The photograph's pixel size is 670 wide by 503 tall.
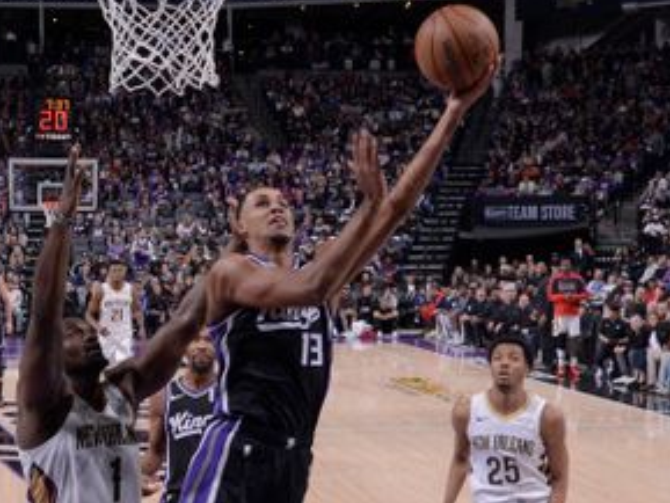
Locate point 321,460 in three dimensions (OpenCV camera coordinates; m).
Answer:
(-0.13, 2.00, 13.74)

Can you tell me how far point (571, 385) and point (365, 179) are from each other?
1767 centimetres

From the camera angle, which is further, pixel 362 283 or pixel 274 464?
pixel 362 283

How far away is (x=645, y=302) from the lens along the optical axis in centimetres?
2269

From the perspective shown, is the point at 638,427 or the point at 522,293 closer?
the point at 638,427

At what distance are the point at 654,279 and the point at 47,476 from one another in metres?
24.9

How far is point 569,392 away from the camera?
66.3 feet

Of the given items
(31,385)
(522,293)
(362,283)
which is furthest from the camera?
(362,283)

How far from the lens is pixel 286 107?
38854 millimetres

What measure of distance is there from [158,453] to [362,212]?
2759 mm

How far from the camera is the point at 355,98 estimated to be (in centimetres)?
3939

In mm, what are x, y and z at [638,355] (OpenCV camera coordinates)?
(4370, 1542, 21503)

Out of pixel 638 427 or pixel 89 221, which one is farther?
pixel 89 221

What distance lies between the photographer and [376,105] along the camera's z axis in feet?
128

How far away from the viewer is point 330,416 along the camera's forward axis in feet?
56.6

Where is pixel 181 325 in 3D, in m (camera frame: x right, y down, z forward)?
(-0.43, 0.21, 4.01)

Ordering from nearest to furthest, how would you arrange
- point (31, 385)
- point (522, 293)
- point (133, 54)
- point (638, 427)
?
1. point (31, 385)
2. point (133, 54)
3. point (638, 427)
4. point (522, 293)

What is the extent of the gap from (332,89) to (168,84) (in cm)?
2841

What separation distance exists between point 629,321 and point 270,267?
1778 centimetres

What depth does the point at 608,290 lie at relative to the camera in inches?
946

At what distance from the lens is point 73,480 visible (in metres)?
4.11

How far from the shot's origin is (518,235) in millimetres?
33370

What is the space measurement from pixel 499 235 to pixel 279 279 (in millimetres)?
29628
